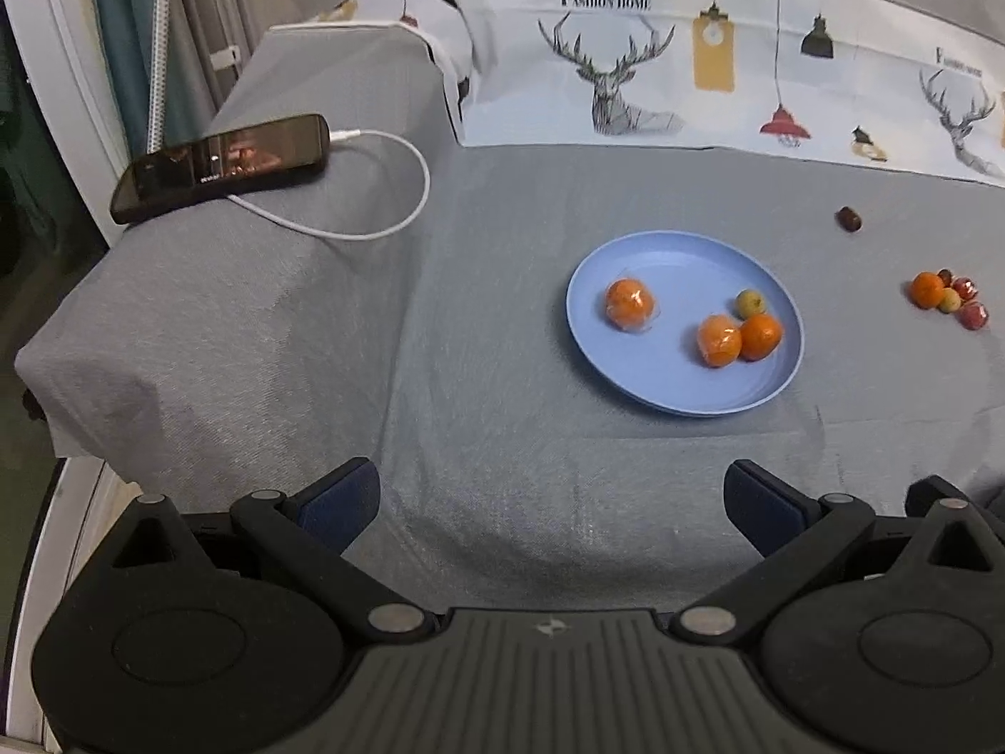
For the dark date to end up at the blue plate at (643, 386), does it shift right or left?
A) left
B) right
A)
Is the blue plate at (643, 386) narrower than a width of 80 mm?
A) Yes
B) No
B)
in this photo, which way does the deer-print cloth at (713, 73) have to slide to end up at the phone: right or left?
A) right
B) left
B)
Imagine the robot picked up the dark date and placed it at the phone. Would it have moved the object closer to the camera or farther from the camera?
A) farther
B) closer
B)
